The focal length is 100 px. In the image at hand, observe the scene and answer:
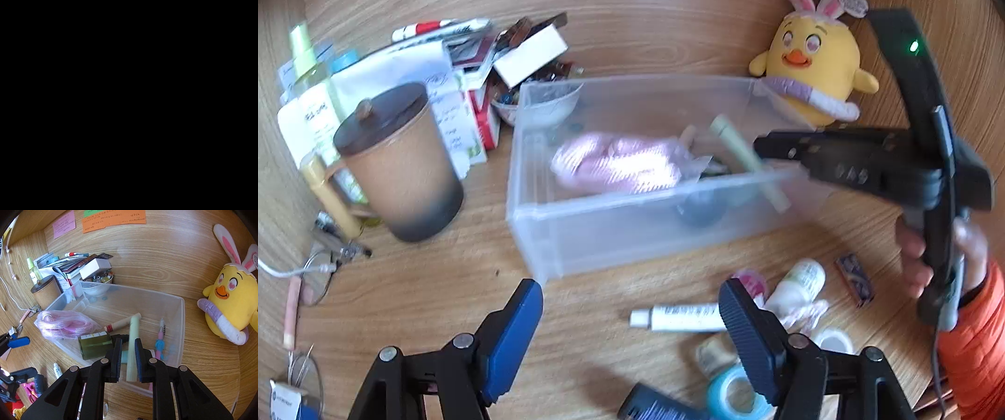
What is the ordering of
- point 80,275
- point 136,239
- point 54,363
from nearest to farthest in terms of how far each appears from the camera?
point 54,363 < point 136,239 < point 80,275

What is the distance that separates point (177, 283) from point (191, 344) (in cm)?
18.1

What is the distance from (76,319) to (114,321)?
0.094 metres

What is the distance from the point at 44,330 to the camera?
114 millimetres

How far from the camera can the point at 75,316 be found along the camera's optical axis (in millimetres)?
166

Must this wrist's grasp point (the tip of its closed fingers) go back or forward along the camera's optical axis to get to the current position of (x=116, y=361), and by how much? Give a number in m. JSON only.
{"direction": "back", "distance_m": 0.053}

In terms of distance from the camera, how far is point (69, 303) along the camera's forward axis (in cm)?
22.0

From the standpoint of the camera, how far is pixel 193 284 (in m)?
0.237

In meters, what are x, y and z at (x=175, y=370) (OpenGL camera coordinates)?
(0.039, -0.043, -0.065)

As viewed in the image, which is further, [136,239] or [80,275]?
[80,275]

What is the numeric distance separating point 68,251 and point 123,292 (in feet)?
1.082

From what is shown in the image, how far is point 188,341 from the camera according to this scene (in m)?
0.176

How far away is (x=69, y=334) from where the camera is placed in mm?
139

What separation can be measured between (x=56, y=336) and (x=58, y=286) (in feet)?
0.803

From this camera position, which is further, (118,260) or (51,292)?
(118,260)

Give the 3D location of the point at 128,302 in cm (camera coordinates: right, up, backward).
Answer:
(0.3, 3.3, -22.4)

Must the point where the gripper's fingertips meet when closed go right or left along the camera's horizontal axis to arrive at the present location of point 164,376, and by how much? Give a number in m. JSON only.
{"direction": "right", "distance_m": 0.025}

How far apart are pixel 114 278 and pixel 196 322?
28.9 cm

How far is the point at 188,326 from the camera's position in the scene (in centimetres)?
20.3

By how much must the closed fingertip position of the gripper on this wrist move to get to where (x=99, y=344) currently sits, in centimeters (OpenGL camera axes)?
(-4.3, -0.5, -1.6)

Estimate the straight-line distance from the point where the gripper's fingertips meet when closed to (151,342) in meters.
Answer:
0.073

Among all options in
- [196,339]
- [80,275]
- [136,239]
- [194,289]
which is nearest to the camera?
[196,339]

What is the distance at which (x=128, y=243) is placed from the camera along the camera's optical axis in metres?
0.222

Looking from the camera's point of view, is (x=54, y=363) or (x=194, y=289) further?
(x=194, y=289)

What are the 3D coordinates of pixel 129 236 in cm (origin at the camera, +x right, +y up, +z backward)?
(0.7, 22.0, -20.7)

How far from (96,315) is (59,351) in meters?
0.133

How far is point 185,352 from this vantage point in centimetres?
16.2
